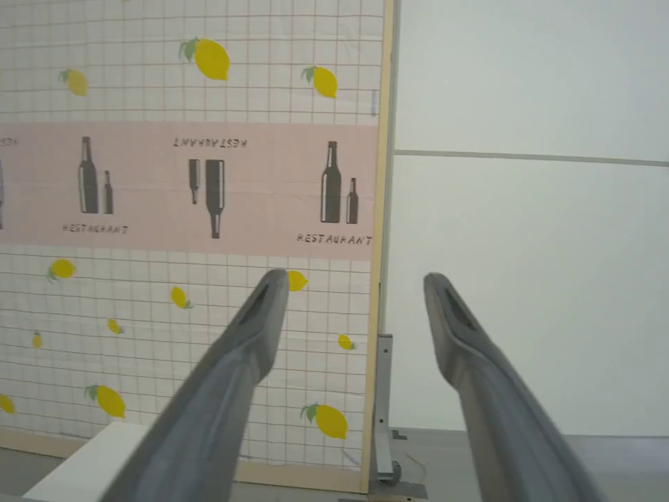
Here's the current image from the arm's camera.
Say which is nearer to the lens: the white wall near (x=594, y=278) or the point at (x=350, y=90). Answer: point at (x=350, y=90)
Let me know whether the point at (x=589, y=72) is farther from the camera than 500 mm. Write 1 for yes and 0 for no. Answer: 1
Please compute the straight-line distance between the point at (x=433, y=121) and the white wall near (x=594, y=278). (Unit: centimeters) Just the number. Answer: 62.3
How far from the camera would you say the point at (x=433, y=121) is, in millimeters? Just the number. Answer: 916
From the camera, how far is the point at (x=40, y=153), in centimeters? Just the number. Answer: 84.1
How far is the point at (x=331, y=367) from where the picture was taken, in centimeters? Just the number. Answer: 83.3
